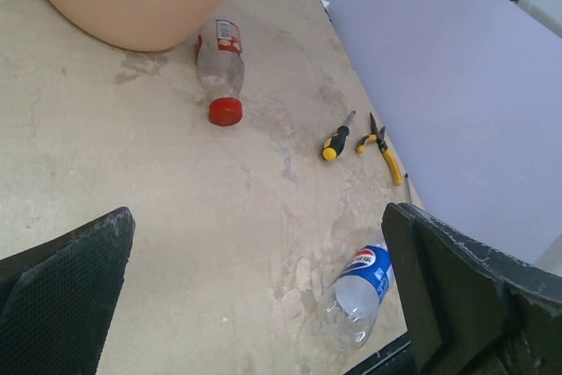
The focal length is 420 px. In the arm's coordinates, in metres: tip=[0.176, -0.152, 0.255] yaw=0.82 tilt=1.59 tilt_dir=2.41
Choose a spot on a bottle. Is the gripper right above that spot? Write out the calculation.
Bottle: at (219, 62)
Going straight down, the gripper lands at: (40, 366)
Offset right in the picture ≈ 0.070 m
Offset up in the picture ≈ 0.356 m
Picture right, in the arm's axes = (cos(yaw), sin(yaw)) = (cos(0.82), sin(0.82)) = (0.682, 0.731)
Picture up, in the arm's axes = (-sin(yaw), cos(yaw)) = (-0.731, 0.682)
Move = offset right * picture right + offset up * picture up = 0.070 * (0.682, 0.731) + 0.356 * (-0.731, 0.682) = (-0.212, 0.294) m
Target = tip + move = (0.176, -0.152) + (-0.212, 0.294) = (-0.036, 0.142) m
Distance to move = sqrt((-0.212)^2 + 0.294^2) = 0.362 m
Lined up (within 0.02 m)? 0.362 >= 0.02, so no
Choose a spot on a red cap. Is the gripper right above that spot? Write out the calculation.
Red cap: at (225, 108)
Going straight down, the gripper lands at: (40, 366)
Offset right in the picture ≈ 0.093 m
Offset up in the picture ≈ 0.293 m
Picture right, in the arm's axes = (cos(yaw), sin(yaw)) = (cos(0.82), sin(0.82)) = (0.682, 0.731)
Picture up, in the arm's axes = (-sin(yaw), cos(yaw)) = (-0.731, 0.682)
Move = offset right * picture right + offset up * picture up = 0.093 * (0.682, 0.731) + 0.293 * (-0.731, 0.682) = (-0.151, 0.268) m
Target = tip + move = (0.176, -0.152) + (-0.151, 0.268) = (0.025, 0.116) m
Distance to move = sqrt((-0.151)^2 + 0.268^2) = 0.308 m
Lined up (within 0.02 m)? 0.308 >= 0.02, so no
